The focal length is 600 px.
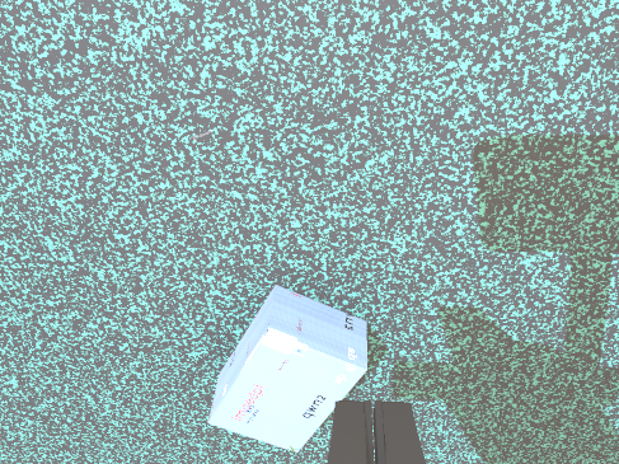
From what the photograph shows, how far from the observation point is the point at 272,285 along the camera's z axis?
0.26m

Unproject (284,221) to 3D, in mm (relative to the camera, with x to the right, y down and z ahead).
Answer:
(-10, -4, 240)

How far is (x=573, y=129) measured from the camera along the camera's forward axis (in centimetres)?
20.7

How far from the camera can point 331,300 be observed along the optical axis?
0.26 metres

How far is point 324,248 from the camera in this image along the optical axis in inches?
9.70

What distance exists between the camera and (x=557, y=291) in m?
0.25

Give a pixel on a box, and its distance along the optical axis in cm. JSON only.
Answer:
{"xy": [290, 370], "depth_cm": 24.8}

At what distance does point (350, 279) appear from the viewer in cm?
25.5

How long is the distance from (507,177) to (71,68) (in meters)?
0.16

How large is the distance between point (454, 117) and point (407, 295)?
3.36 inches

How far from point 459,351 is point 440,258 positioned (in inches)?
2.24

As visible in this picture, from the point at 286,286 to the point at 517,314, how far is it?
103 mm

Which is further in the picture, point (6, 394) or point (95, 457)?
point (95, 457)

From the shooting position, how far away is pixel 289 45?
197mm

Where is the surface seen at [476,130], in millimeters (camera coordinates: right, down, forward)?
(60, -36, 210)

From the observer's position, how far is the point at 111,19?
7.70 inches
